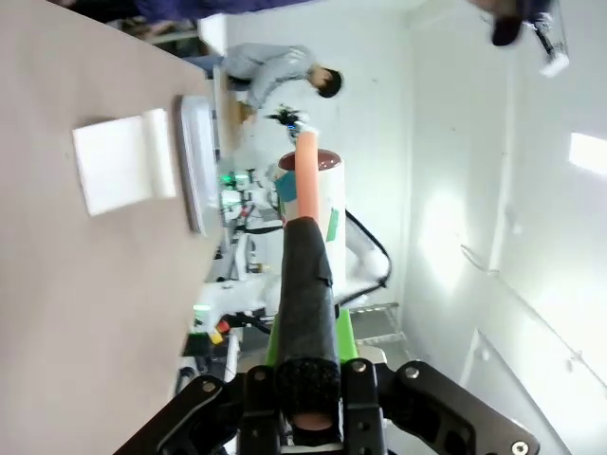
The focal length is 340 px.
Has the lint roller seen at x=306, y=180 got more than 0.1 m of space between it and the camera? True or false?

true

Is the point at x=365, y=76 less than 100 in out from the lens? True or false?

false

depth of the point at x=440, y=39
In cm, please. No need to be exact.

287 cm

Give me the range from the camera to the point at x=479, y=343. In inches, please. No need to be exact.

109 in

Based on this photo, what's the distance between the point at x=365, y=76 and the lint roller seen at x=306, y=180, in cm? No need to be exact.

411 cm

